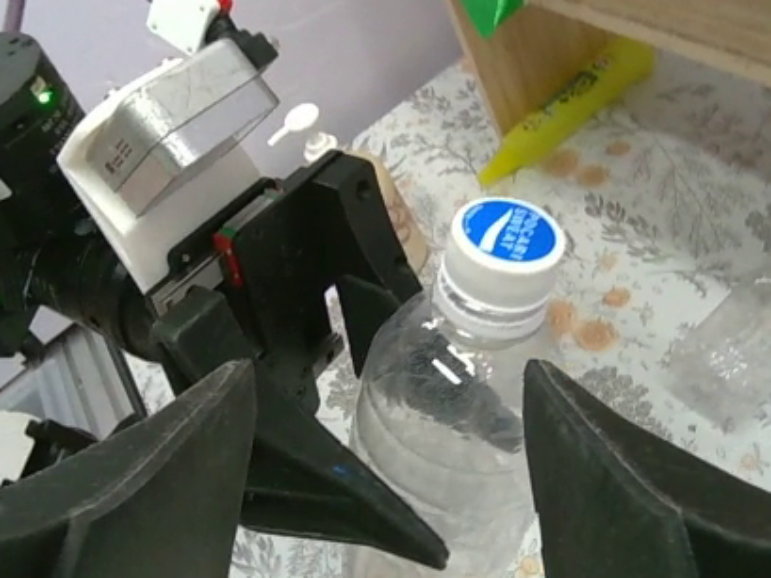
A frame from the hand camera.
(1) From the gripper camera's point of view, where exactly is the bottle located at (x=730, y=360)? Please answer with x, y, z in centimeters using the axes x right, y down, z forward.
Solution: (23.3, 5.4, 51.1)
